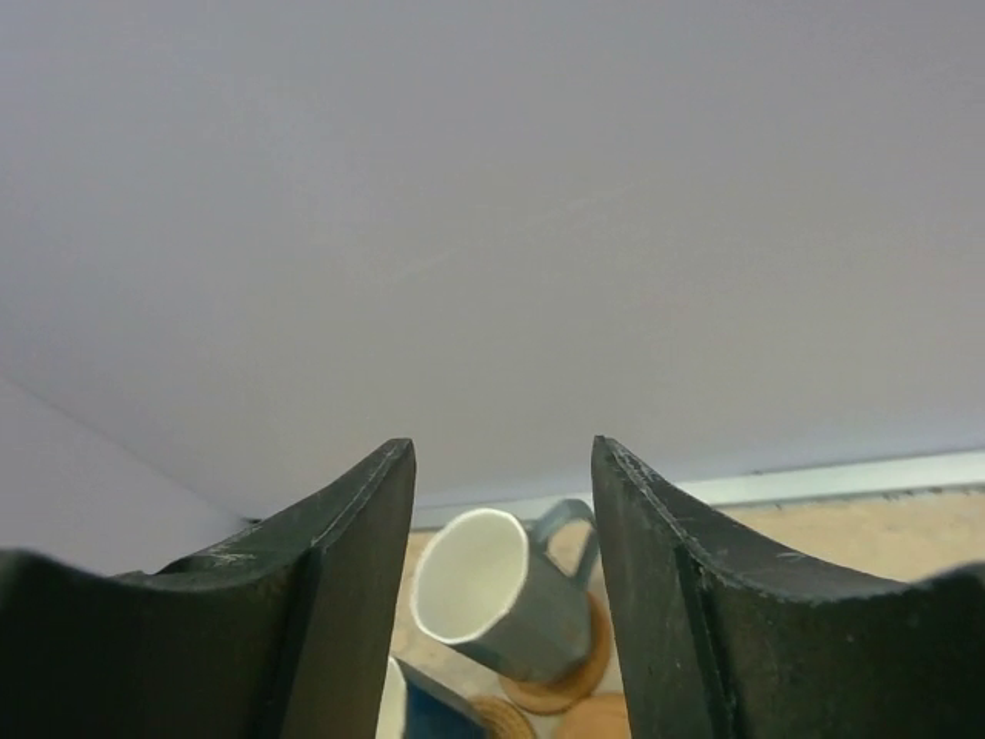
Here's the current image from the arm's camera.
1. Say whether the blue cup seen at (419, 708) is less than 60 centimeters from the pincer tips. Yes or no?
yes
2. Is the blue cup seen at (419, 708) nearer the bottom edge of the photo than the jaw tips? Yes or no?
Yes.
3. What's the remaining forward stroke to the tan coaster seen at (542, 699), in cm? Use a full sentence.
Projected onto the approach axis, the distance from the fingertips to the tan coaster seen at (542, 699) comes to 1.1 centimeters.
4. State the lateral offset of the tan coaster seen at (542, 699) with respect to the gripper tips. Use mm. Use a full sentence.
The lateral shift required before the jaws line up with the tan coaster seen at (542, 699) is 27 millimeters right.
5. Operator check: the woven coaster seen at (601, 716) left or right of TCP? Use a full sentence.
To center on the woven coaster seen at (601, 716), the arm must translate right.
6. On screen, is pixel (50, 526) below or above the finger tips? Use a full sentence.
In the picture, pixel (50, 526) is below the finger tips.
